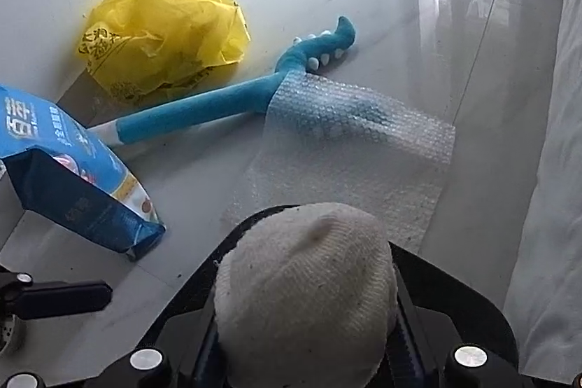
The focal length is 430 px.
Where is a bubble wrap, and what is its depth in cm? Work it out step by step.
Pixel: (334, 143)
Opposite edges: (261, 146), (439, 193)
Size in pixels = √((439 - 261)² + (193 - 146)²) = 184 px
Physical size ≈ 29.1 cm
Distance from the camera = focal length · physical size / size in pixels = 430 · 29.1 / 184 = 68.0 cm
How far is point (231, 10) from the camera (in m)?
0.786
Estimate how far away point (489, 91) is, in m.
0.681
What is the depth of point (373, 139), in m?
0.649
